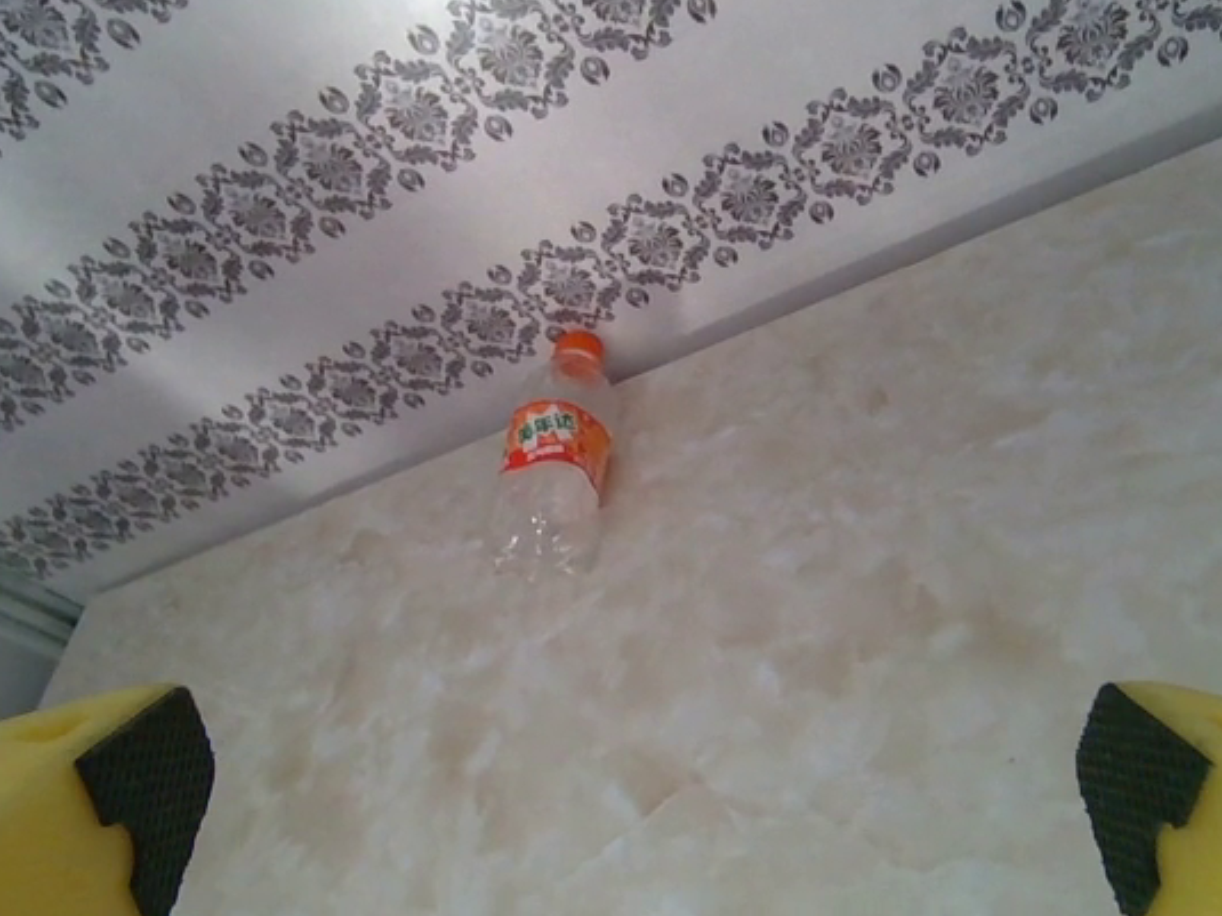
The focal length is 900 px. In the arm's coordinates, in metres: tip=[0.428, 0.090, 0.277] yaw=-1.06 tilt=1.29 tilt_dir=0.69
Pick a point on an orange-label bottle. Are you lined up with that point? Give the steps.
Orange-label bottle: at (553, 430)
Going straight down, the gripper lands: below the image
Gap right in the image ≈ -0.182 m
Gap up in the image ≈ 0.285 m
Image right, in the arm's axes = (cos(yaw), sin(yaw)) = (cos(-1.06), sin(-1.06)) = (0.489, -0.872)
Image up, in the arm's axes = (-sin(yaw), cos(yaw)) = (0.872, 0.489)
Move = gap right * image right + gap up * image up = -0.182 * (0.489, -0.872) + 0.285 * (0.872, 0.489) = (0.160, 0.298) m
New position = tip + move = (0.428, 0.090) + (0.160, 0.298) = (0.588, 0.388) m
Distance to move = sqrt(0.160^2 + 0.298^2) = 0.338 m
Lined up (within 0.02 m)? 0.338 >= 0.02, so no
